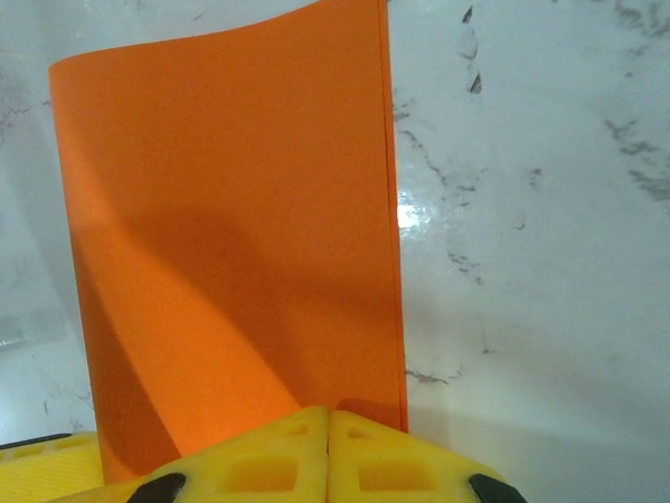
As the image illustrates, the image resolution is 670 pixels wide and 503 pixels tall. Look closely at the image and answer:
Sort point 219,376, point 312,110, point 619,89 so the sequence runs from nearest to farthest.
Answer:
point 619,89
point 312,110
point 219,376

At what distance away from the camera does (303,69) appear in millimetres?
85

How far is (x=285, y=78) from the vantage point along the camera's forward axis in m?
0.087

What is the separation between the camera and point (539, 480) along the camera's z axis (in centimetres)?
6.7

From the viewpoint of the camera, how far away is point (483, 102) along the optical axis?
67 millimetres

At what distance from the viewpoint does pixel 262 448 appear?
7.1cm

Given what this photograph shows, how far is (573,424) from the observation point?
0.064 metres

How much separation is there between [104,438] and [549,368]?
136 mm

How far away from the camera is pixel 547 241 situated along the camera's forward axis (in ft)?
0.207

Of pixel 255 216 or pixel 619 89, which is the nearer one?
pixel 619 89

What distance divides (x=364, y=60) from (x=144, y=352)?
0.329ft

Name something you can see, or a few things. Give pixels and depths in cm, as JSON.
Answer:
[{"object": "paper", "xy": [228, 237], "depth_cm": 10.2}]

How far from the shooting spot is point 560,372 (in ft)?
0.210

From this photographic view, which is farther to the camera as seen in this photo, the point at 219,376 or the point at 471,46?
the point at 219,376

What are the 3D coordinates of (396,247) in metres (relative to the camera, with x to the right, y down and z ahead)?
(0.011, -0.001, 0.079)

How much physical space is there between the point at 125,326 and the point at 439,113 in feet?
0.353

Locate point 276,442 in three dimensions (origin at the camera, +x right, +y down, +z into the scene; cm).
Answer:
(-1.0, 3.2, 7.3)

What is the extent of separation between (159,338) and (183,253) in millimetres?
28
